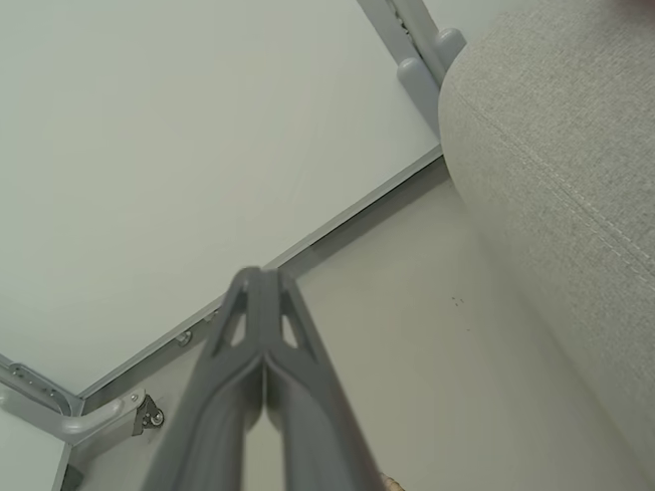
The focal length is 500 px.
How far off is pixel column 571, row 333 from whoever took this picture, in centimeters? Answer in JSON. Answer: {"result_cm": 33.9}
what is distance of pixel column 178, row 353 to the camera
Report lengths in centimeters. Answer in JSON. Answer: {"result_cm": 106.6}
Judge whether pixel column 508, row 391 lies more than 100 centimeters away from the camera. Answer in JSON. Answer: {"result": false}
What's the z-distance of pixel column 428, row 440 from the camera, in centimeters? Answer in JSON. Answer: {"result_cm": 62.3}
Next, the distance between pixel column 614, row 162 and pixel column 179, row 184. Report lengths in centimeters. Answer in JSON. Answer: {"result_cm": 67.0}
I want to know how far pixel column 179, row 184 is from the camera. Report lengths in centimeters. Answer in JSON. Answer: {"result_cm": 81.7}
